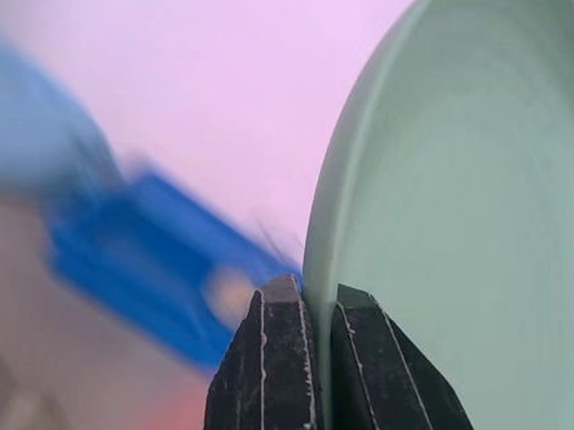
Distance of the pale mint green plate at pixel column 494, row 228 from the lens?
~15.5 centimetres
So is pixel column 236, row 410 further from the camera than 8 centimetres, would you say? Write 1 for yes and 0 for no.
0
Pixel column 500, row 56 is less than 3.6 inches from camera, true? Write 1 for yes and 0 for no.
0
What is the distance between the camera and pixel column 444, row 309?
~13.4 centimetres
